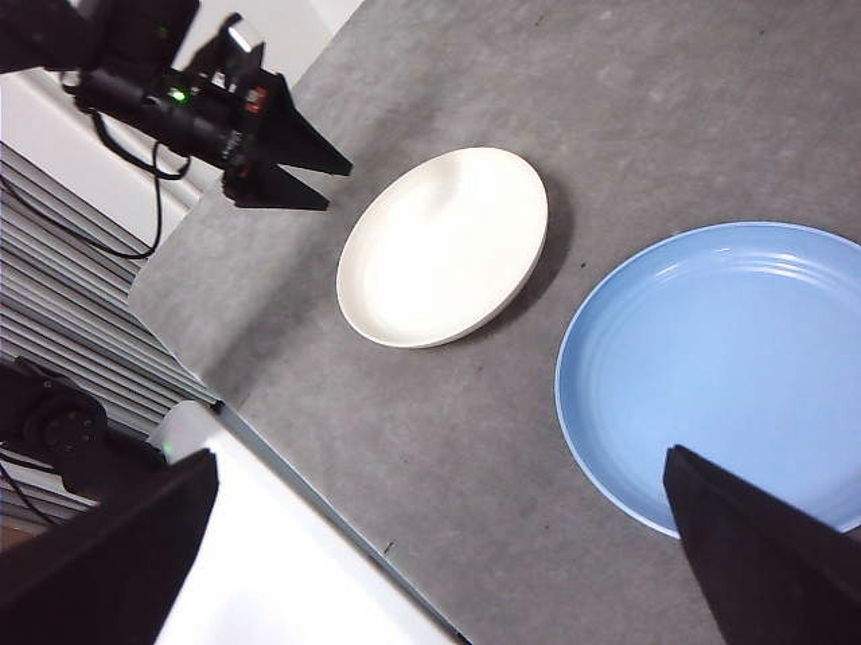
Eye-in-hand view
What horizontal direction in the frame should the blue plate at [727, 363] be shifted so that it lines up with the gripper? left
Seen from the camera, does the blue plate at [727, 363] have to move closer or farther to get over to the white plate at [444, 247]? farther
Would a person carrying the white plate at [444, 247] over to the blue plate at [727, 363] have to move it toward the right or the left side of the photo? right
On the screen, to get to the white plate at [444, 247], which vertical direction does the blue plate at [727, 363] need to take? up
